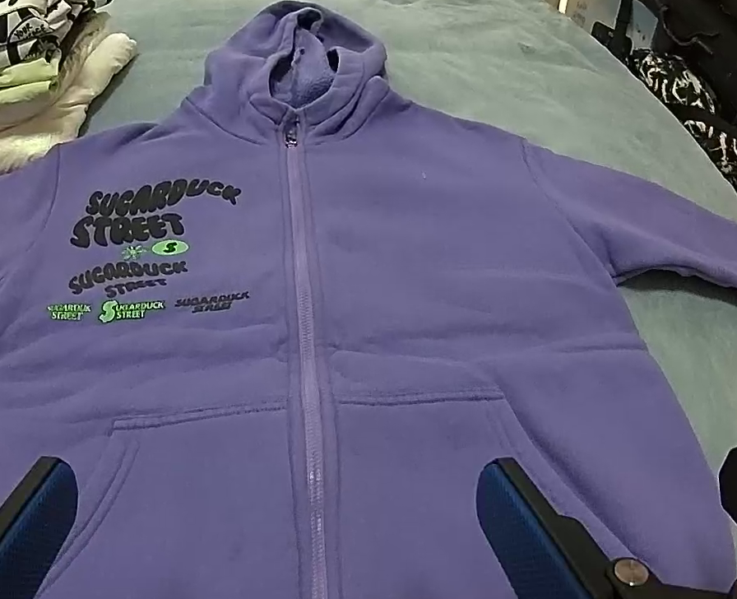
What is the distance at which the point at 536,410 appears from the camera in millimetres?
299

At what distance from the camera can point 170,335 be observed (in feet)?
1.03

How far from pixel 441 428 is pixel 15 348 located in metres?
0.29

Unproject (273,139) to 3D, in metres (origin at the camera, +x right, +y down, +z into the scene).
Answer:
(-0.089, -0.159, 0.477)

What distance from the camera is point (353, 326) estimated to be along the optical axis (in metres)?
0.34

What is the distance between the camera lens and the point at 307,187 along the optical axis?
43.4 cm

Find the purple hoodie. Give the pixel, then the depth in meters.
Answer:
(300, 392), 0.293 meters

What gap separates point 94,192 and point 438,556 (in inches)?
16.06

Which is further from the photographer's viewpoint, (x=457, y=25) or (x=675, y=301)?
(x=457, y=25)

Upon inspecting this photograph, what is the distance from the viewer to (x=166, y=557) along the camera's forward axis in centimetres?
21.0

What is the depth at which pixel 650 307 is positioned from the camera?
0.39 meters

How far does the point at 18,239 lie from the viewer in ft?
1.18

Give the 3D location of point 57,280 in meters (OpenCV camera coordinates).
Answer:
(-0.235, -0.017, 0.334)

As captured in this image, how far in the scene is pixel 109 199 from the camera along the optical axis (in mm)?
401

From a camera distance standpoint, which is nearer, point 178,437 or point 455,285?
point 178,437

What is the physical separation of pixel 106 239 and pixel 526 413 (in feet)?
1.12

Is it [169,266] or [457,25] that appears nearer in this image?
[169,266]

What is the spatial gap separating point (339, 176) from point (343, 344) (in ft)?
0.61
